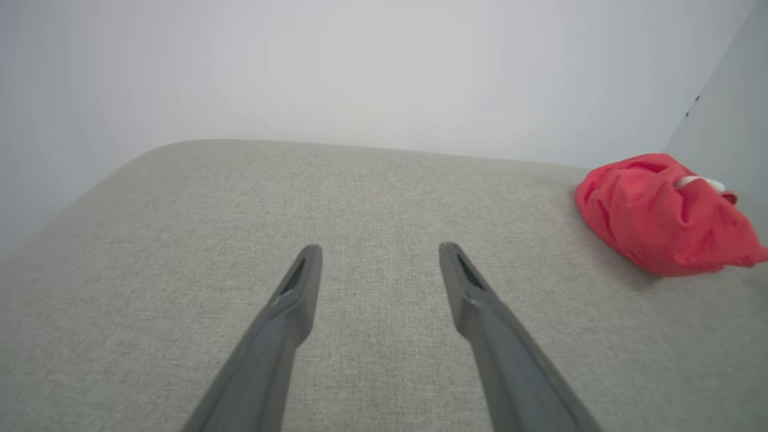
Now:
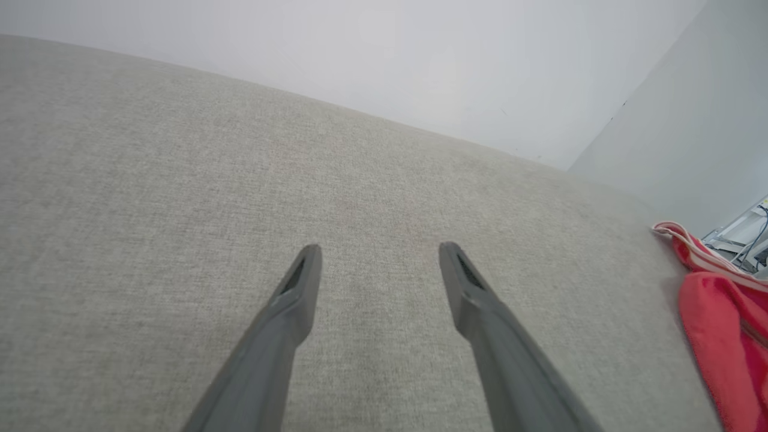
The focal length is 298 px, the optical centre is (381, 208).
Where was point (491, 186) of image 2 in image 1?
[562, 197]
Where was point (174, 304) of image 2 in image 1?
[368, 284]
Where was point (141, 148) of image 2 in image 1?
[319, 201]
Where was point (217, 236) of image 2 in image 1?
[378, 247]
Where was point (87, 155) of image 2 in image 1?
[293, 208]
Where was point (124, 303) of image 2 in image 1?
[343, 284]
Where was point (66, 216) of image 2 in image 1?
[297, 242]
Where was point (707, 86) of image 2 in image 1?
out of view
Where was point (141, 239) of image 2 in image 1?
[339, 251]
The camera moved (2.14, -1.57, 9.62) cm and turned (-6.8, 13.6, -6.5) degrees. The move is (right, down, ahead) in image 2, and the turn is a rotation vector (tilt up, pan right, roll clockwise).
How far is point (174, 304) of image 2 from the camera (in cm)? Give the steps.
Match in image 1: (368, 284)
Lens distortion: small
Without the rotation = (368, 284) rotated by (6.8, -13.6, 6.5) degrees = (289, 244)
Shift in x = 289 - 174 = 115 px
Pixels from centre = 289 - 381 = -92 px
Depth = (focal length * move right - pixels from centre * move ahead) / shift = (298 * 2.14 - (-92) * 9.62) / 115 = (637.72 - (-885.04)) / 115 = 1522.76 / 115 = 13.2 cm
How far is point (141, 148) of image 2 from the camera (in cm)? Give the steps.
Match in image 1: (319, 201)
Lens distortion: small
Without the rotation = (319, 201) rotated by (6.8, -13.6, 6.5) degrees = (242, 151)
Shift in x = 242 - 141 = 101 px
Pixels from centre = 242 - 381 = -139 px
Depth = (focal length * move right - pixels from centre * move ahead) / shift = (298 * 2.14 - (-139) * 9.62) / 101 = (637.72 - (-1337.18)) / 101 = 1974.9 / 101 = 19.6 cm
